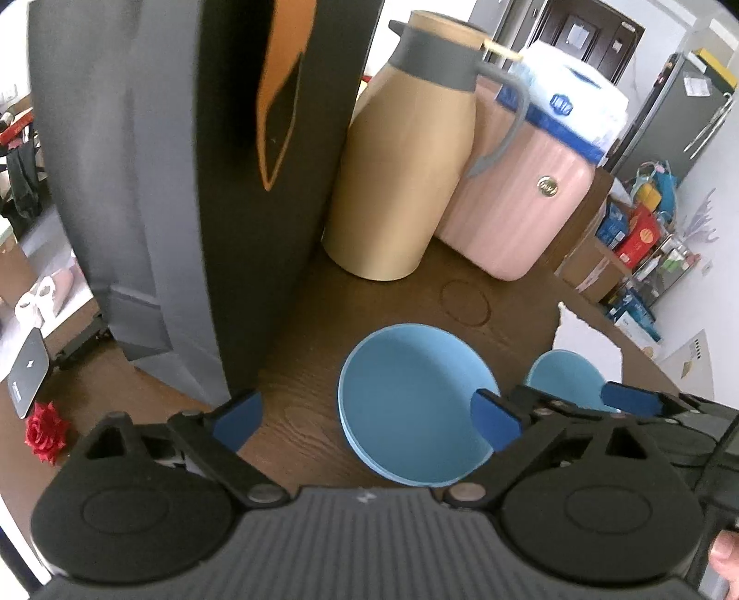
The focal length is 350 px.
<question>How far back from the lens is the surface at (188, 91)? Use a full sentence.</question>
<answer>The camera sees the surface at (188, 91) at a depth of 7.1 centimeters.</answer>
<question>What's the z-distance of the surface at (636, 209) from the camera? Use a full sentence.</question>
<answer>From the viewpoint of this photo, the surface at (636, 209) is 156.3 centimeters away.</answer>
<question>Depth check: which is nearer the camera, the surface at (349, 251) or the surface at (402, 389)? Use a full sentence.</question>
<answer>Of the surface at (402, 389) and the surface at (349, 251), the one nearer the lens is the surface at (402, 389).</answer>
<question>depth check: the surface at (638, 305) vs the surface at (495, 389), which is farther
Use a full sentence.</question>
<answer>Between the surface at (638, 305) and the surface at (495, 389), the more distant from the lens is the surface at (638, 305).</answer>
